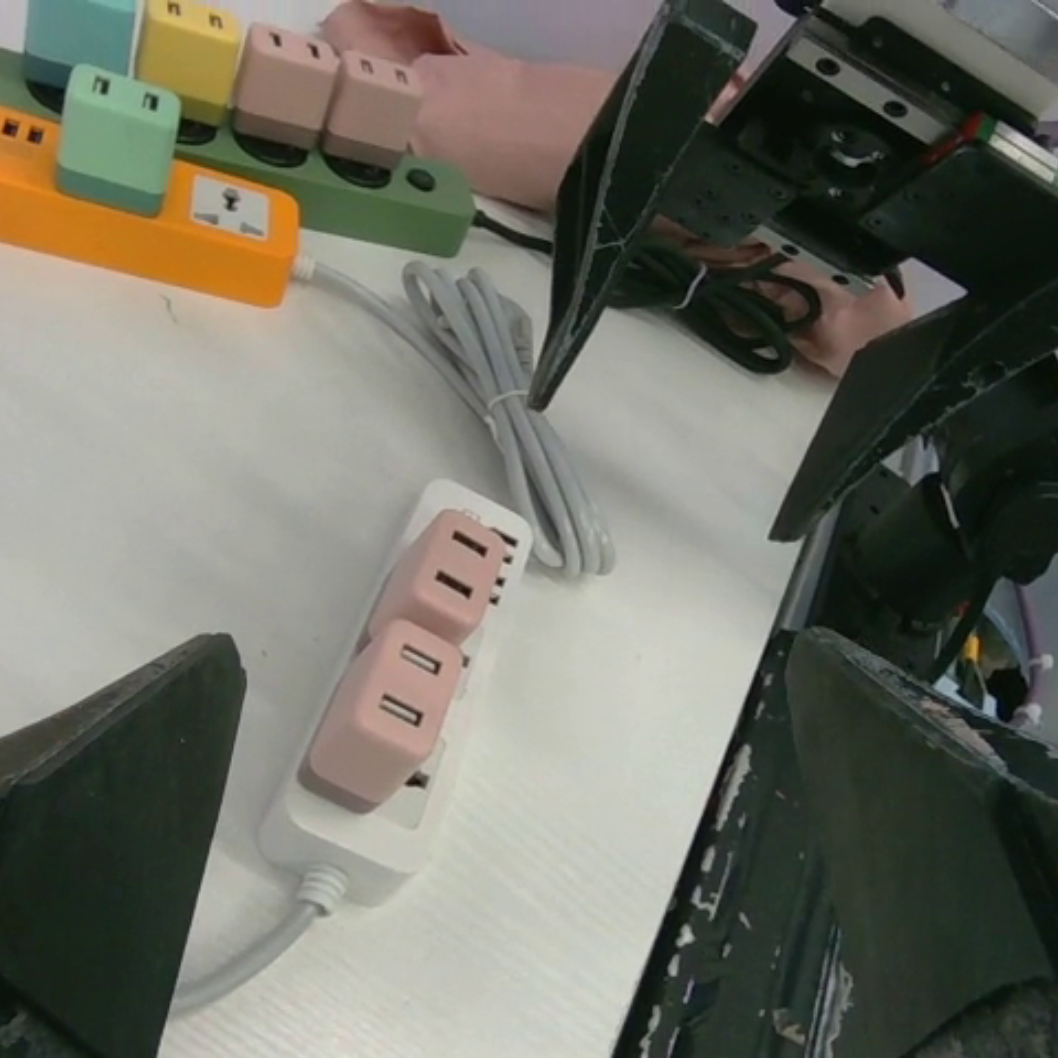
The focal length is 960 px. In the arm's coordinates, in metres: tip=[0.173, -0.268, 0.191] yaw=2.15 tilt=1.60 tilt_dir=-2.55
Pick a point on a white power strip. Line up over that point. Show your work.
White power strip: pixel (314, 836)
Where the gripper would land: (266, 978)
Gap right in the image ≈ 0.002 m
Gap up in the image ≈ 0.032 m
Image right, in the arm's axes = (cos(yaw), sin(yaw)) = (cos(2.15), sin(2.15)) = (-0.547, 0.837)
Image up, in the arm's axes = (-sin(yaw), cos(yaw)) = (-0.837, -0.547)
Move = gap right · image right + gap up · image up = 0.002 · (-0.547, 0.837) + 0.032 · (-0.837, -0.547) = (-0.028, -0.016) m
Target = tip + move = (0.173, -0.268) + (-0.028, -0.016) = (0.145, -0.284) m
Distance to move = √((-0.028)² + (-0.016)²) = 0.032 m
Already lined up (within 0.02 m)? 0.032 ≥ 0.02, so no
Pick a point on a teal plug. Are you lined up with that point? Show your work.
Teal plug: pixel (117, 111)
Where the gripper would land: (266, 978)
Gap right in the image ≈ -0.122 m
Gap up in the image ≈ 0.274 m
Image right, in the arm's axes = (cos(yaw), sin(yaw)) = (cos(2.15), sin(2.15)) = (-0.547, 0.837)
Image up, in the arm's axes = (-sin(yaw), cos(yaw)) = (-0.837, -0.547)
Move = gap right · image right + gap up · image up = -0.122 · (-0.547, 0.837) + 0.274 · (-0.837, -0.547) = (-0.163, -0.252) m
Target = tip + move = (0.173, -0.268) + (-0.163, -0.252) = (0.010, -0.520) m
Distance to move = √((-0.163)² + (-0.252)²) = 0.300 m
Lined up (within 0.02 m)? 0.300 ≥ 0.02, so no
